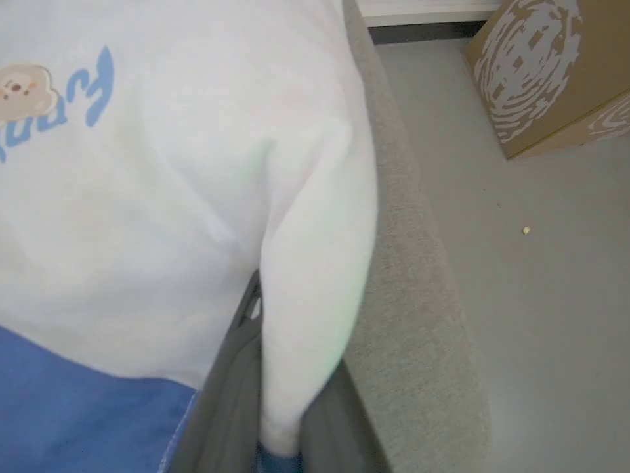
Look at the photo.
Which of these two is further from the camera: the spot at pixel (x=462, y=54), the spot at pixel (x=581, y=370)? The spot at pixel (x=462, y=54)
Identify whichever of the spot at pixel (x=573, y=73) and the spot at pixel (x=440, y=71) lies farther from the camera. The spot at pixel (x=440, y=71)
Work out how far the spot at pixel (x=501, y=196) is from the camera's viewpoint. Around 60.7 cm
how far away is the spot at pixel (x=628, y=277) from the camera in this shot Around 62.4 cm
What's the camera's distance to the spot at pixel (x=591, y=197)? Around 64.3 cm
Roughly how far is the spot at pixel (x=573, y=73) from the spot at pixel (x=581, y=370) in the actual scene? Around 46.6 cm
Tell me the distance between the spot at pixel (x=462, y=54) and the spot at pixel (x=501, y=196). Around 29.4 cm
distance from the spot at pixel (x=628, y=277) to the spot at pixel (x=591, y=197)? Around 15.7 cm
